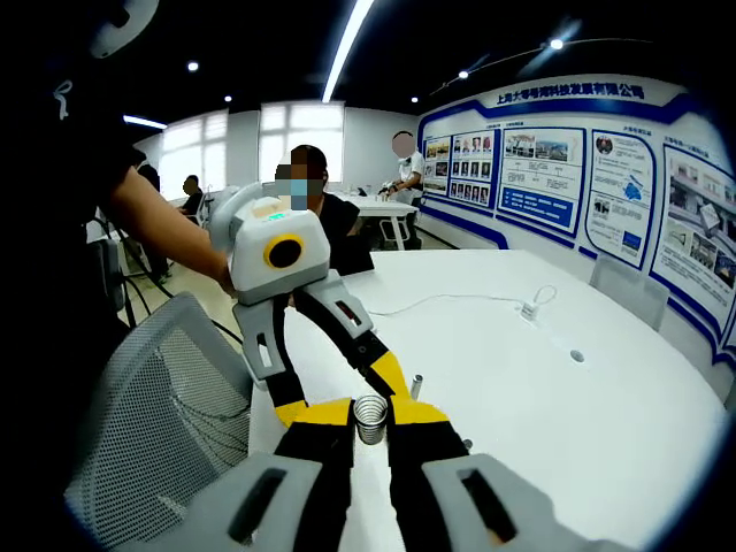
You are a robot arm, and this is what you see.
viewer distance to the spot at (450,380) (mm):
338
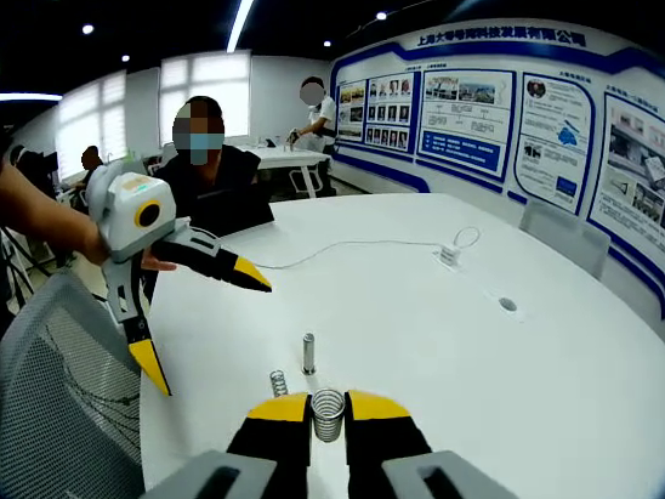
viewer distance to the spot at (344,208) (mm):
813
